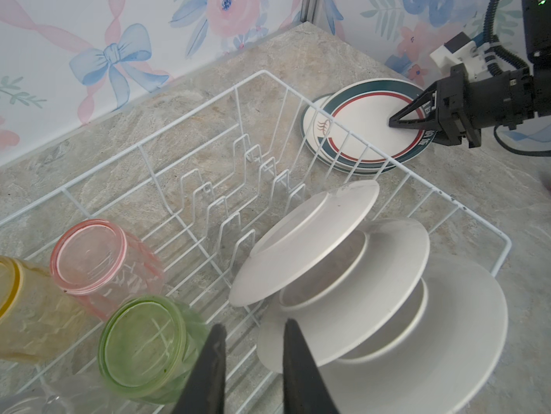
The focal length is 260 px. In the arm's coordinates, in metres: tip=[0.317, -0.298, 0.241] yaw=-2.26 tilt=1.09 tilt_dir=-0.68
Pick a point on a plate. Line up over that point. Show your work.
Plate: pixel (341, 317)
Going straight down, the gripper lands at: (247, 371)
Gap right in the picture ≈ 0.063 m
Gap up in the picture ≈ 0.022 m
Picture right, in the arm's axes = (cos(yaw), sin(yaw)) = (cos(-2.26), sin(-2.26)) = (-0.636, -0.772)
Picture up, in the arm's axes = (-sin(yaw), cos(yaw)) = (0.772, -0.636)
Move = gap right × picture right + gap up × picture up = 0.063 × (-0.636, -0.772) + 0.022 × (0.772, -0.636) = (-0.023, -0.063) m
New position = tip + move = (0.317, -0.298) + (-0.023, -0.063) = (0.294, -0.361) m
Length of the move = √((-0.023)² + (-0.063)²) = 0.067 m
Lined up already (within 0.02 m)? 0.067 ≥ 0.02, so no
